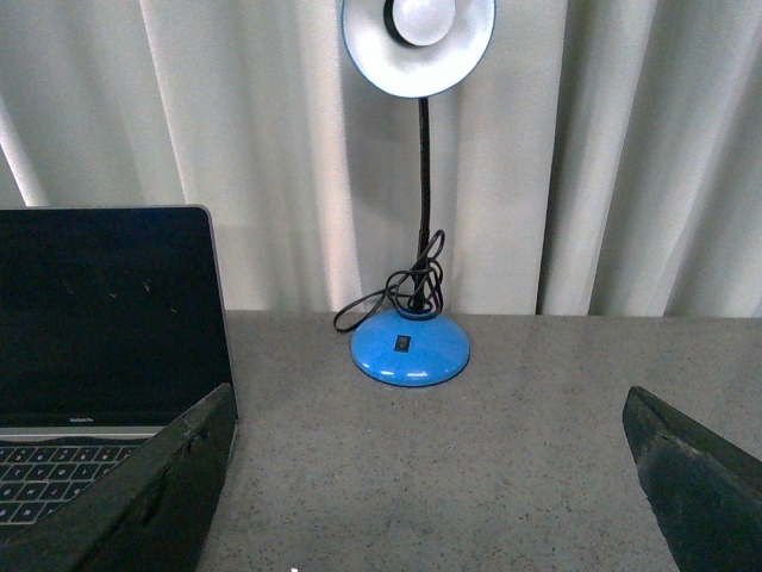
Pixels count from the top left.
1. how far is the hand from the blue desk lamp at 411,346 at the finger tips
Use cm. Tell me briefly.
That's about 42.7 centimetres.
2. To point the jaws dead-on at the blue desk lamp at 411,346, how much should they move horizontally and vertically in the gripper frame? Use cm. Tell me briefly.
Shift 2.3 centimetres to the right and 24.5 centimetres down.
